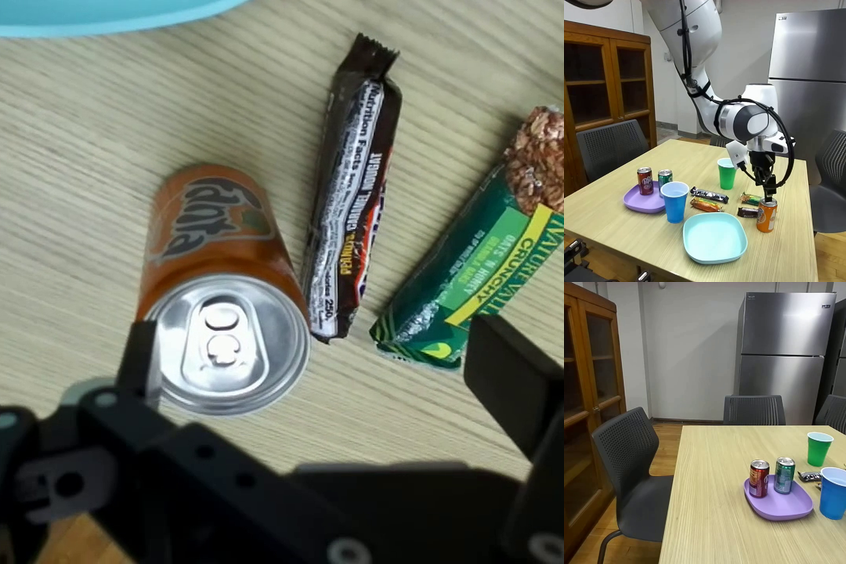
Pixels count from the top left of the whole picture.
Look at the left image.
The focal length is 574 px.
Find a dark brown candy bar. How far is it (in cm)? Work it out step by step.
Pixel: (354, 196)
Endpoints: (323, 341), (376, 41)
Size in the image = √((376 − 323)² + (341 − 41)²) = 305 px
True size ≈ 12.9 cm
Depth = focal length × true size / size in the image = 574 × 12.9 / 305 = 24.3 cm
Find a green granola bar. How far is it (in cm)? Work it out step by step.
Pixel: (499, 243)
Endpoints: (460, 210), (532, 275)
Size in the image = √((532 − 460)² + (275 − 210)²) = 97 px
True size ≈ 4.3 cm
Depth = focal length × true size / size in the image = 574 × 4.3 / 97 = 25.4 cm
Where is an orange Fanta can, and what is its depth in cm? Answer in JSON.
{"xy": [209, 228], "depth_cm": 19.4}
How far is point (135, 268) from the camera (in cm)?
28.0
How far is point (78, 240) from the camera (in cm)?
27.3
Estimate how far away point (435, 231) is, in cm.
27.4
